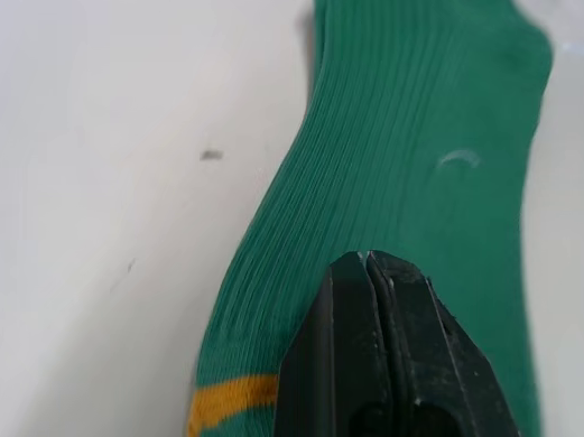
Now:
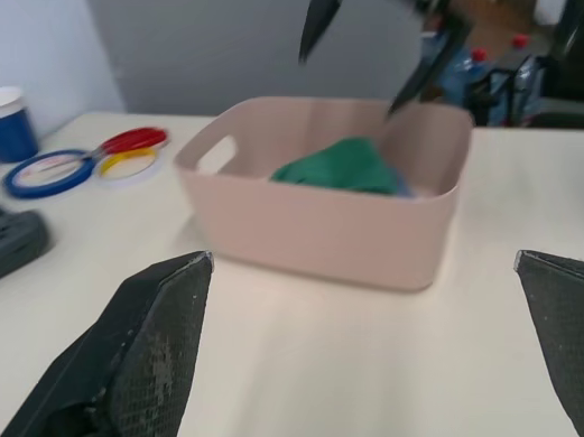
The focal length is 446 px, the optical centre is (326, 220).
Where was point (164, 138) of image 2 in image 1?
out of view
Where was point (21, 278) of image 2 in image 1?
out of view
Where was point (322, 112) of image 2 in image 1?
out of view
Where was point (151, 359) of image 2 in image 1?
on the gripper
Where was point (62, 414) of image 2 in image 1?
on the gripper
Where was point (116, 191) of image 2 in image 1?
out of view
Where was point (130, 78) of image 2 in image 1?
out of view
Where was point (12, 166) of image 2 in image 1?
out of view
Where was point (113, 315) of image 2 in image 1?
on the gripper
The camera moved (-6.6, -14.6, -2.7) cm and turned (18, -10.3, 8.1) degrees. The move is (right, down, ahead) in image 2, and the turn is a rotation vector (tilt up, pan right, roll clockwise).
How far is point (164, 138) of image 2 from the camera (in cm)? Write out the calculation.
Same point in image 1: out of view, so can't triangulate
Estimated depth ≈ 65.9 cm
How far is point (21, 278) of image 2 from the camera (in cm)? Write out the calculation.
Same point in image 1: out of view, so can't triangulate
Estimated depth ≈ 43.8 cm
